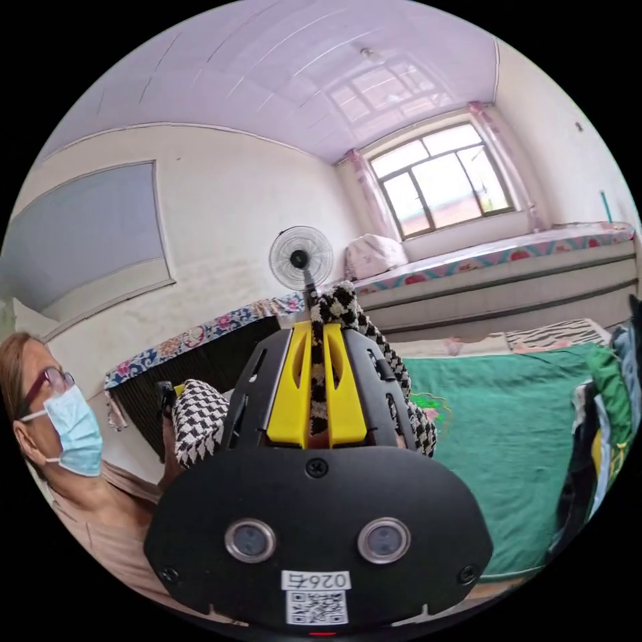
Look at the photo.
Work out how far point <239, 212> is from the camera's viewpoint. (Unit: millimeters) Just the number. 1826
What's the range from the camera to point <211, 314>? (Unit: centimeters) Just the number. 153.4
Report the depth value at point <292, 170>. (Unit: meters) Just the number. 2.511
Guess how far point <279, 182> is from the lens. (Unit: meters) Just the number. 2.288
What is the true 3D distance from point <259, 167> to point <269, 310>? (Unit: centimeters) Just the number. 215.1
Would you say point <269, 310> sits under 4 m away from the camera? Yes
